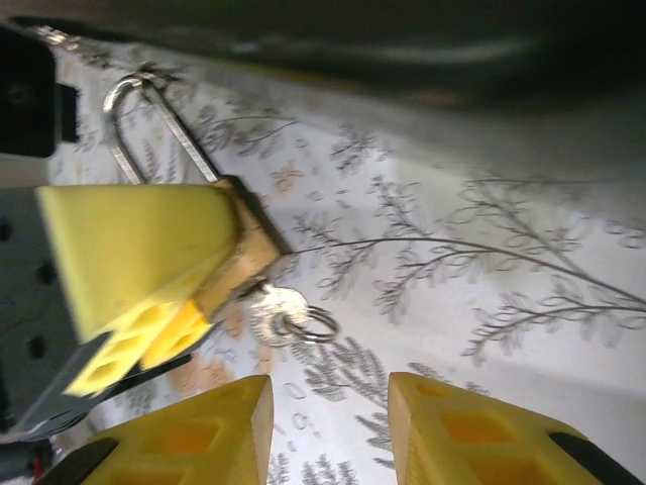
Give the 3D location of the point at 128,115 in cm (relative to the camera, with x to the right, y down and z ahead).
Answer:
(-14.6, -9.3, 28.9)

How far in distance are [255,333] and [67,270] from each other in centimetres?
10.1

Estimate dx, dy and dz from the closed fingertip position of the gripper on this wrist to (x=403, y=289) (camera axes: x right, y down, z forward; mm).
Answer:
(23, -21, 29)

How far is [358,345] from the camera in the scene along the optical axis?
0.438 feet

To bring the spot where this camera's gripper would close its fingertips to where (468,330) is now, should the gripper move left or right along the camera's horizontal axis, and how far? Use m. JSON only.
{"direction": "right", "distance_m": 0.038}

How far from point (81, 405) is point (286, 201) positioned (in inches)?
3.82

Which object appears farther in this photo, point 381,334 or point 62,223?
point 381,334

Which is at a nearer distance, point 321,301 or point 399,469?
point 399,469

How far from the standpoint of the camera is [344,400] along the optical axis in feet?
0.448

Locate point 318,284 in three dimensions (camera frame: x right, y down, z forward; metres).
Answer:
(-0.003, 0.016, 0.148)

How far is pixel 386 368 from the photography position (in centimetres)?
12.5

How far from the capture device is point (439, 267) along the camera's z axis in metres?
0.115

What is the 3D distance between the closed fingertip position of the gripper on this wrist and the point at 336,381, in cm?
4.8

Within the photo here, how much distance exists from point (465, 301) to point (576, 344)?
2.8 centimetres

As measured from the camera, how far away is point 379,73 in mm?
131

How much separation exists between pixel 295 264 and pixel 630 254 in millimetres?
107

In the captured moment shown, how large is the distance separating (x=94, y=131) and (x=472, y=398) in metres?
0.375

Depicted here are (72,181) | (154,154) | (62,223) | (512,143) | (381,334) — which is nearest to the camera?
(62,223)

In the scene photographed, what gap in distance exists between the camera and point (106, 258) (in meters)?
0.082

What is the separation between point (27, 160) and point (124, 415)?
199 mm

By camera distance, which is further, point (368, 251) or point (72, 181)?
point (72, 181)

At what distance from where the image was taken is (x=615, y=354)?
0.085 metres

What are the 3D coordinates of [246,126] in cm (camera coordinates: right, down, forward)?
(-3.7, -5.4, 18.4)

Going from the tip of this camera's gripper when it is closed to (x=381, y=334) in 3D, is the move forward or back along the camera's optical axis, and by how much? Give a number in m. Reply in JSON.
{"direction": "forward", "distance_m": 0.034}

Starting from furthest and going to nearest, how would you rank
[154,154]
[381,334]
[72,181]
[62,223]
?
[72,181] → [154,154] → [381,334] → [62,223]

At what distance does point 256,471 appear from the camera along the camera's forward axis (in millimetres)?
73

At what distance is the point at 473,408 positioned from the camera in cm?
7.1
